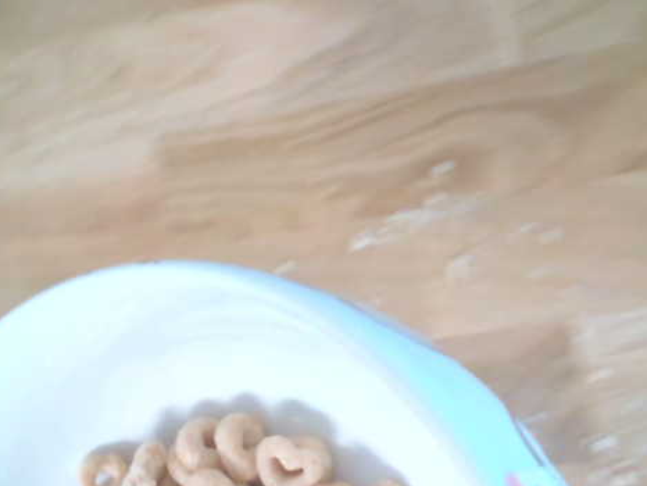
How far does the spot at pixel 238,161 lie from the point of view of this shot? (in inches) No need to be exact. Around 13 in.
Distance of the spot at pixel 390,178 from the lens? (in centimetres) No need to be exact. Somewhere near 32 cm.
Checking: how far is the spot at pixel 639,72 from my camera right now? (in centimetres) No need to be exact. About 31 cm from the camera.
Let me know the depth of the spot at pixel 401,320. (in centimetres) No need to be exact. 31 cm, roughly.
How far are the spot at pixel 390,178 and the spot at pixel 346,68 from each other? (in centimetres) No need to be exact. 5 cm
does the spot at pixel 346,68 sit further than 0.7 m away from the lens no
